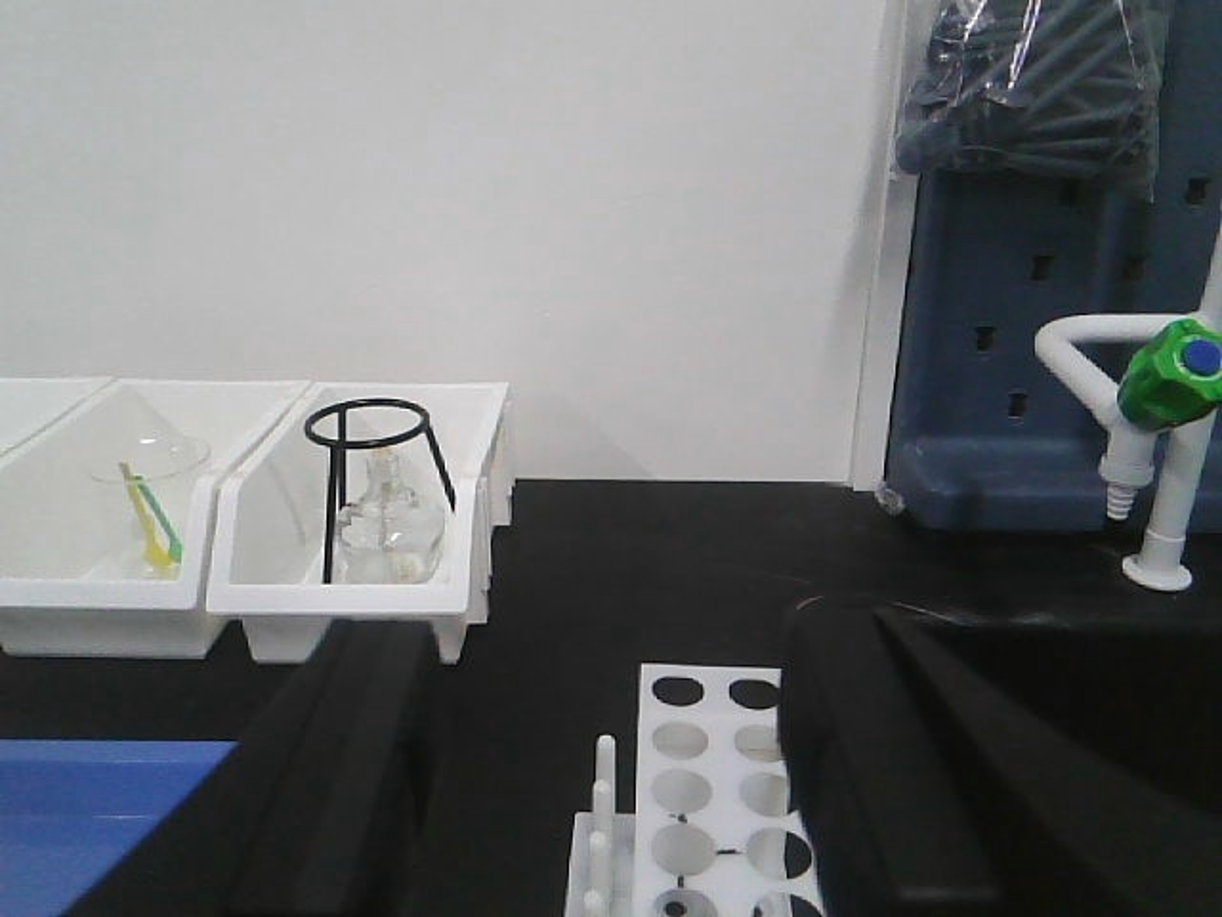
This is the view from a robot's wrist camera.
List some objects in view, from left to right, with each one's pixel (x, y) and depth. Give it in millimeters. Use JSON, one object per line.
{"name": "dark blue panel", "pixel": [69, 810], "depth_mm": 481}
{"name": "white plastic bin", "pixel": [75, 579], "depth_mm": 577}
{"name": "white plastic bin", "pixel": [264, 574], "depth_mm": 603}
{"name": "black metal ring stand", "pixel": [337, 447], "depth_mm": 605}
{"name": "clear glass flask", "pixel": [394, 533], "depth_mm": 654}
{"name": "white tube rack", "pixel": [715, 830], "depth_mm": 352}
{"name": "dark blue panel", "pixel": [984, 436], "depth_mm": 787}
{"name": "clear plastic bag", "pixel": [1051, 88], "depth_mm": 628}

